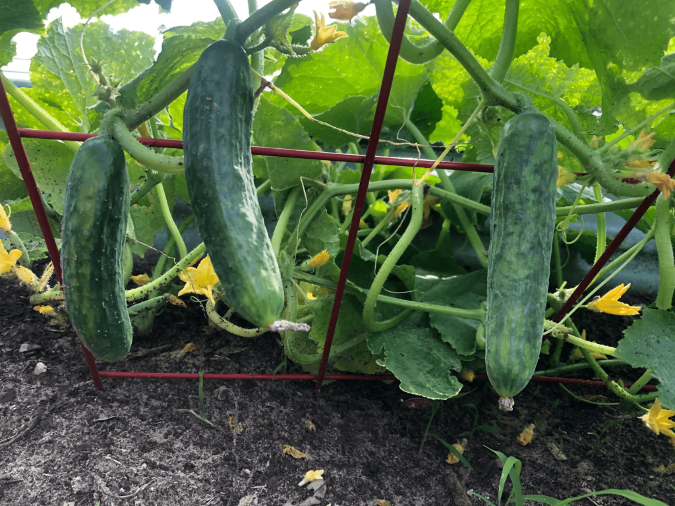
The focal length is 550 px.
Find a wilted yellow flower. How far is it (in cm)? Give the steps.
Position in the image: (614, 303)
Edges: (588, 302), (641, 308)
Size in pixels = √((641 - 588)² + (308 - 302)²) = 53 px
Real size ≈ 4.6 cm
Depth = focal length × real size / size in pixels = 550 × 4.6 / 53 = 47.7 cm
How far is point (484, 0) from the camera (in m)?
0.506
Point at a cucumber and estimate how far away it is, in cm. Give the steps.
Position in the image: (519, 252)
Edges: (507, 410), (529, 112)
Size in pixels = √((529 - 507)² + (410 - 112)²) = 299 px
Real size ≈ 19.1 cm
Depth = focal length × real size / size in pixels = 550 × 19.1 / 299 = 35.1 cm
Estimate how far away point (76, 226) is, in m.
0.335
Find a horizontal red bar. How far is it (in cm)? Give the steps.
Position in the image: (269, 151)
Edges: (19, 132), (491, 168)
Size in pixels = √((491 - 19)² + (168 - 132)²) = 473 px
Real size ≈ 37.9 cm
Depth = focal length × real size / size in pixels = 550 × 37.9 / 473 = 44.1 cm
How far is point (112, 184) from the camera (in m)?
0.339
